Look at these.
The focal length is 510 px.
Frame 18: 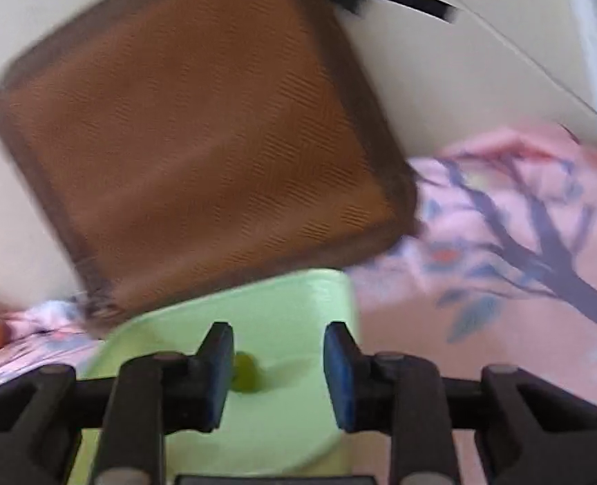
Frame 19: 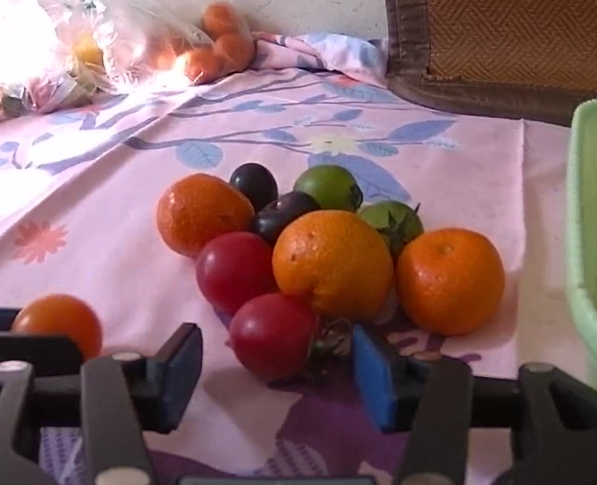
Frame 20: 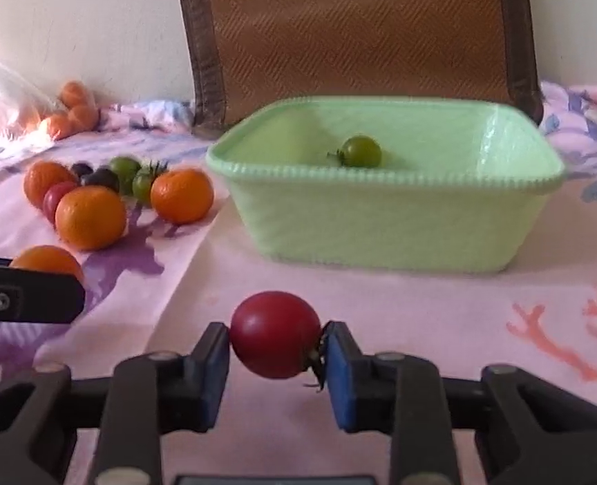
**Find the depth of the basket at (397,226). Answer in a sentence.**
I'd estimate 0.214 m.

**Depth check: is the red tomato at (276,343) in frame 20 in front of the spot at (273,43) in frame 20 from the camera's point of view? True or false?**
true

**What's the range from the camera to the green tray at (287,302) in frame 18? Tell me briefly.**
Looks like 0.321 m.

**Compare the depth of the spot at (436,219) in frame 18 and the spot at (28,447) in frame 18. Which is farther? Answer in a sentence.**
The spot at (436,219) in frame 18 is further.

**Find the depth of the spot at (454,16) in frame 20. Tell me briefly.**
Approximately 0.476 m.

